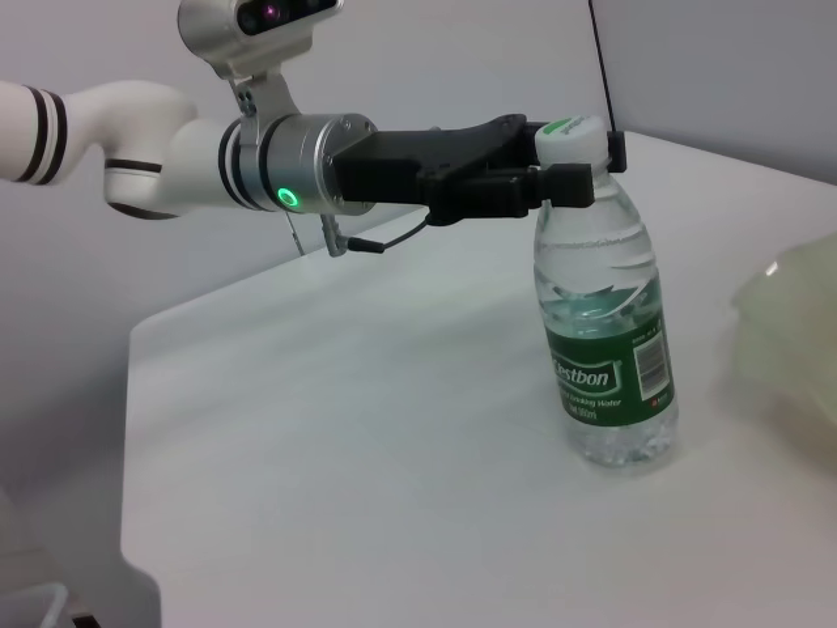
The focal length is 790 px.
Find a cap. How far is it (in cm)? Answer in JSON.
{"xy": [570, 140], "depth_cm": 35.4}
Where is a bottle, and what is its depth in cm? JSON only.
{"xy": [597, 278], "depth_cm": 37.7}
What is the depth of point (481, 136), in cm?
39.1
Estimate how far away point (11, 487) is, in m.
0.875
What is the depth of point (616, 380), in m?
0.399
